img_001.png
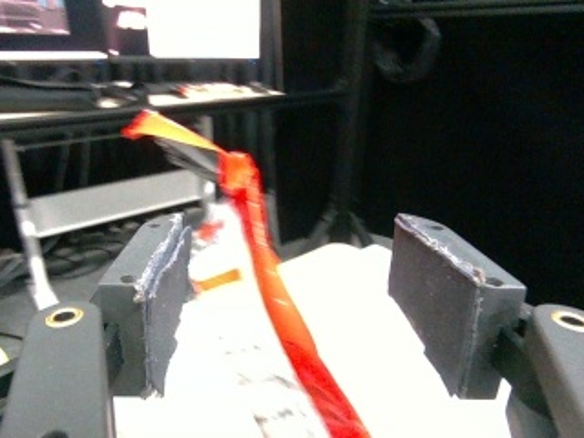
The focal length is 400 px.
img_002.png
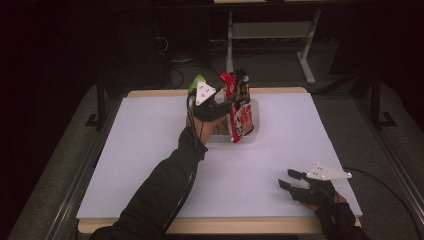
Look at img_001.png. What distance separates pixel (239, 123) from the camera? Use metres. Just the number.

2.14

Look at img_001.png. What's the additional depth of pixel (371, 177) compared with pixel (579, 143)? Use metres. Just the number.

0.49

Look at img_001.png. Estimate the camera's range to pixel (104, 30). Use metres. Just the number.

1.28

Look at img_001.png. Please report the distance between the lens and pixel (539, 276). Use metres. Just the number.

1.21

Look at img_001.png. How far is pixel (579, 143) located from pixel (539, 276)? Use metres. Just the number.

0.39

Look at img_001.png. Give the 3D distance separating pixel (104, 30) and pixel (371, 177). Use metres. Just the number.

1.08

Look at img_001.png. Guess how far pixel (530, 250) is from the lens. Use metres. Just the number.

1.21

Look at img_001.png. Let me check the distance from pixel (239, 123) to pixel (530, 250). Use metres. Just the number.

1.48

